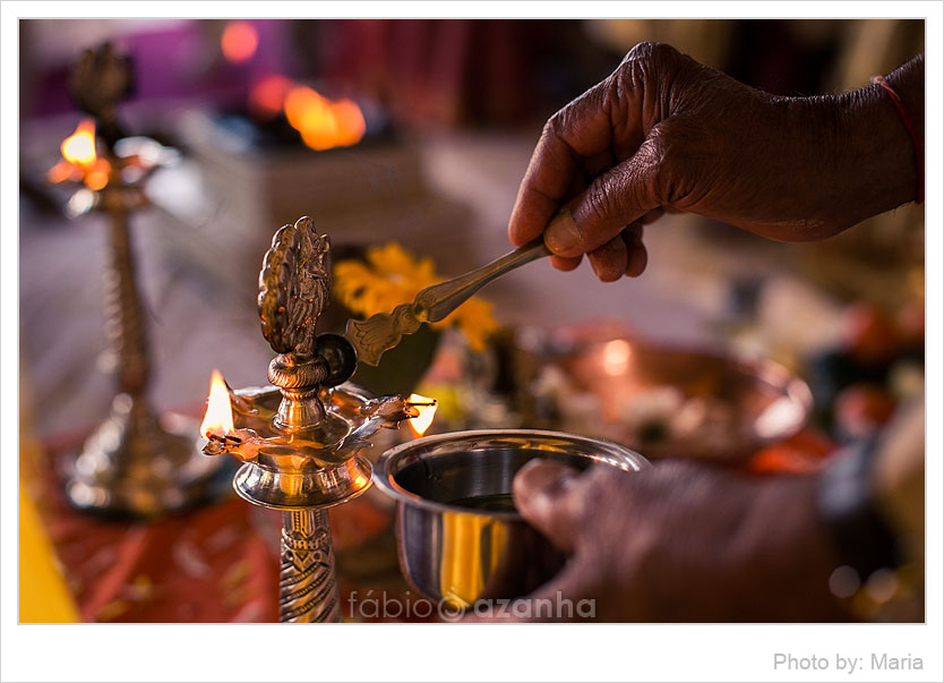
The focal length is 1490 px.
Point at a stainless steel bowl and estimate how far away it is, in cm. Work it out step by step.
Position in the image: (478, 509)
Edges: (398, 549), (611, 443)
Size in pixels = sqrt((611 - 398)**2 + (549 - 443)**2) = 238 px
Actual size ~ 9.6 cm
Depth = focal length * actual size / size in pixels = 1490 * 9.6 / 238 = 60.1 cm
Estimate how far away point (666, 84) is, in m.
0.652
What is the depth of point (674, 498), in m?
0.566
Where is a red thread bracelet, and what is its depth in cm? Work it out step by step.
Position in the image: (910, 131)
Edges: (882, 76), (924, 199)
Size in pixels = sqrt((924 - 882)**2 + (199 - 76)**2) = 130 px
Actual size ~ 5.9 cm
Depth = focal length * actual size / size in pixels = 1490 * 5.9 / 130 = 67.6 cm
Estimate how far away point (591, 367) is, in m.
1.039
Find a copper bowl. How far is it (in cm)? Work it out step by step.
Position in the image: (666, 398)
Edges: (528, 382), (808, 413)
Size in pixels = sqrt((808 - 528)**2 + (413 - 382)**2) = 282 px
Actual size ~ 18.7 cm
Depth = focal length * actual size / size in pixels = 1490 * 18.7 / 282 = 98.8 cm
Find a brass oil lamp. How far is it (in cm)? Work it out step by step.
Position in the image: (130, 427)
Edges: (96, 50), (144, 515)
Size in pixels = sqrt((144 - 96)**2 + (515 - 50)**2) = 467 px
Actual size ~ 29.8 cm
Depth = focal length * actual size / size in pixels = 1490 * 29.8 / 467 = 95.1 cm
